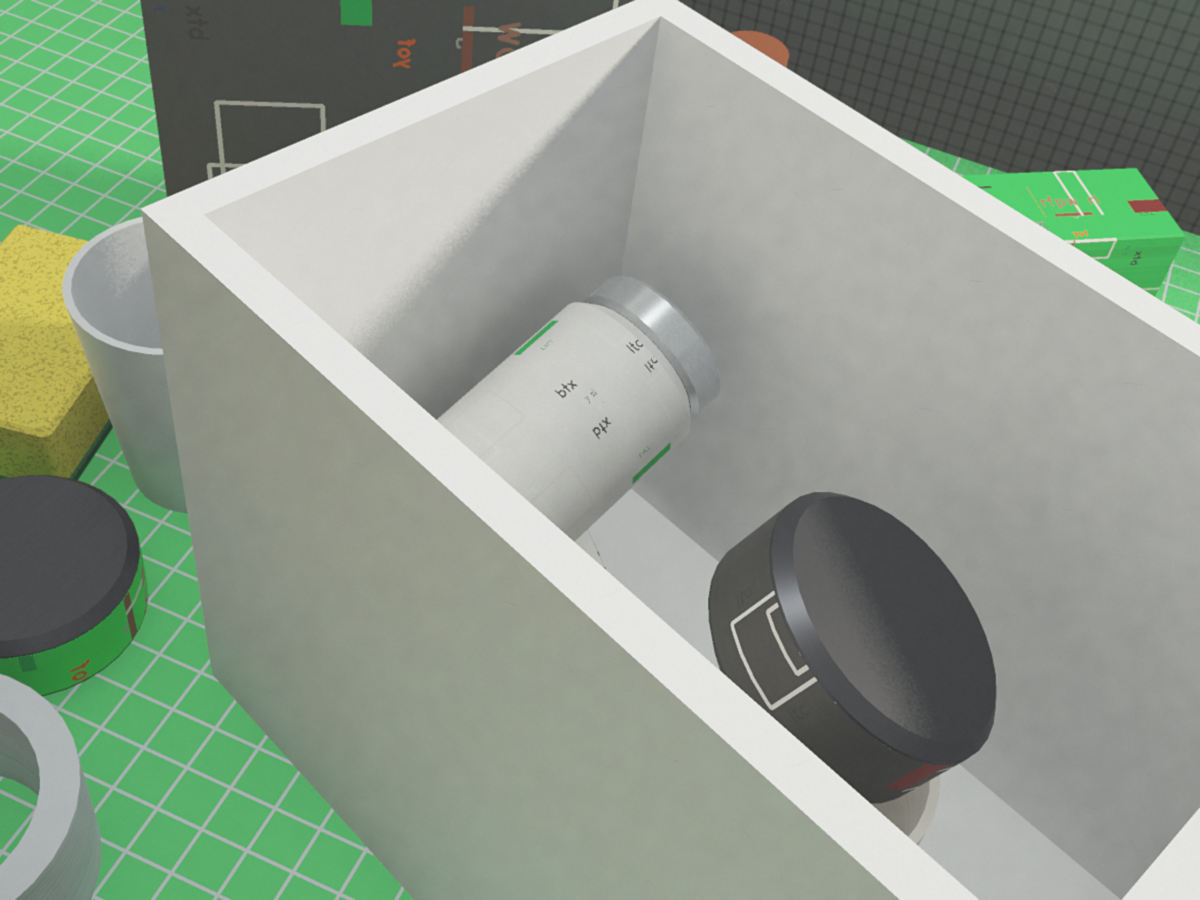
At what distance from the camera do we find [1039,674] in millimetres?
500

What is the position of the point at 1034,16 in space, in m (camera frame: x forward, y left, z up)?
(0.859, -0.255, 0.255)

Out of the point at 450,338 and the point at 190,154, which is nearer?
the point at 450,338

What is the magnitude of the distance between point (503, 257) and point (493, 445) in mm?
73

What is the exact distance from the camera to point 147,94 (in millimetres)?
793

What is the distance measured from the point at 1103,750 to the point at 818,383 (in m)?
0.157

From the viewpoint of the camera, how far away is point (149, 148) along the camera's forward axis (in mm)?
761

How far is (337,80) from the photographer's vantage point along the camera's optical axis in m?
0.615

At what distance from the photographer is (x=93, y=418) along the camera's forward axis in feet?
1.987

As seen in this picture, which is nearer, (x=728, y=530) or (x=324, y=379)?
(x=324, y=379)

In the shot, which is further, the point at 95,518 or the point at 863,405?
the point at 95,518

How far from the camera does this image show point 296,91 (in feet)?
2.025

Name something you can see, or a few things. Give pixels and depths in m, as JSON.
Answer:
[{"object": "can", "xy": [855, 643], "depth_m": 0.386}]

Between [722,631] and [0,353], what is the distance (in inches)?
13.85

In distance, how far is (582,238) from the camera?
53.2 cm

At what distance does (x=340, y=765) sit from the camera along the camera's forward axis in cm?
48.9

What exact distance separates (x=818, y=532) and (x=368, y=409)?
132 mm

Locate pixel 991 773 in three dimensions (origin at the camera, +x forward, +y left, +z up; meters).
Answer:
(0.544, -0.146, -0.120)
